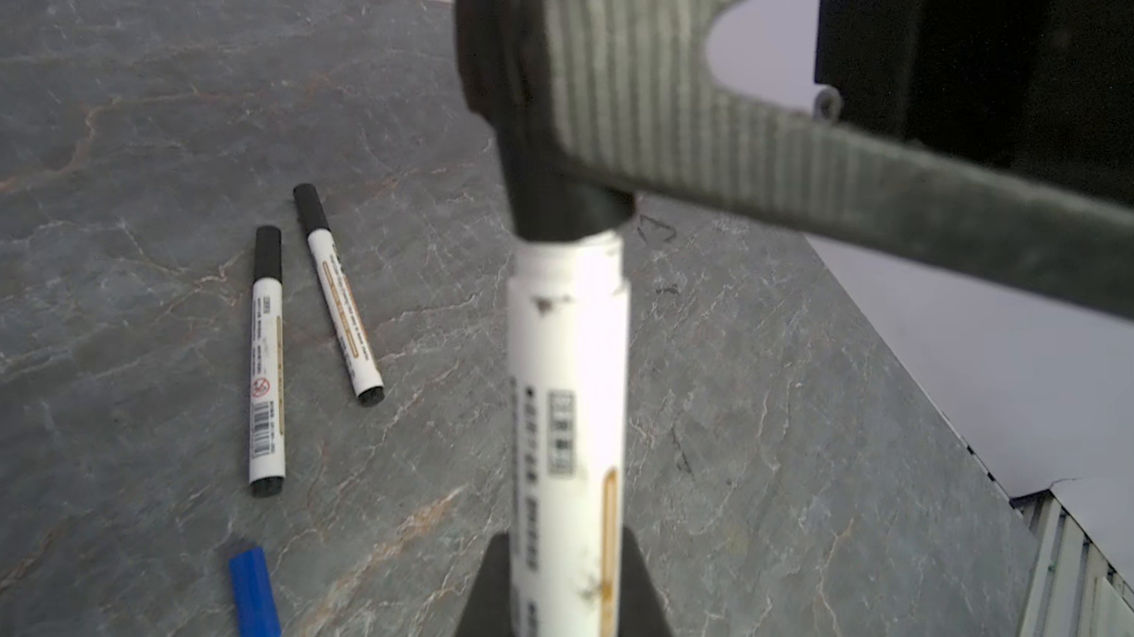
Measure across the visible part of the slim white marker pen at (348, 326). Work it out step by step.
Actual size ≈ 13.7 cm
Endpoints: (301, 184), (374, 404)
Size in the image = √((374 - 301)² + (404 - 184)²) = 232 px
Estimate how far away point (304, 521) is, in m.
0.24
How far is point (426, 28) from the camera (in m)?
0.49
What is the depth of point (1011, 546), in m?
0.47
